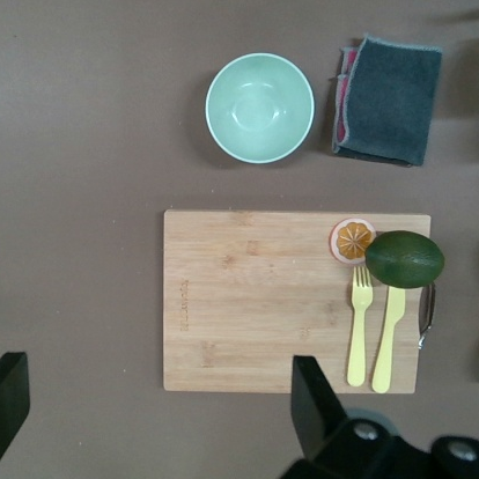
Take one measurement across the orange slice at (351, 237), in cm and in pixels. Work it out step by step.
Physical size ≈ 5.7 cm
Opposite edges: (341, 260), (361, 218)
Apparent size = √((361 − 341)² + (260 − 218)²) = 47 px
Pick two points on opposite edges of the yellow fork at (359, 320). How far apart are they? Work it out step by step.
Physical size ≈ 15.5 cm
Opposite edges: (356, 386), (363, 268)
Apparent size = √((363 − 356)² + (386 − 268)²) = 118 px
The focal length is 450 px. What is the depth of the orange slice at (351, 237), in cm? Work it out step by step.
Distance = focal length × physical size ÷ apparent size = 450 × 5.7 ÷ 47 = 54.6 cm
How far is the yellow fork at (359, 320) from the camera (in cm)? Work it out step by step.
Distance = focal length × physical size ÷ apparent size = 450 × 15.5 ÷ 118 = 59.1 cm
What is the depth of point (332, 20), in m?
0.532
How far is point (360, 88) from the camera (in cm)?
52.2
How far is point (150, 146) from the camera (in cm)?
55.5
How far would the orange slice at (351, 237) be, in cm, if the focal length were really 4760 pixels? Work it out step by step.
Distance = focal length × physical size ÷ apparent size = 4760 × 5.7 ÷ 47 = 577.3 cm
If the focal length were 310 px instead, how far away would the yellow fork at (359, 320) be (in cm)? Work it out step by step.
Distance = focal length × physical size ÷ apparent size = 310 × 15.5 ÷ 118 = 40.7 cm
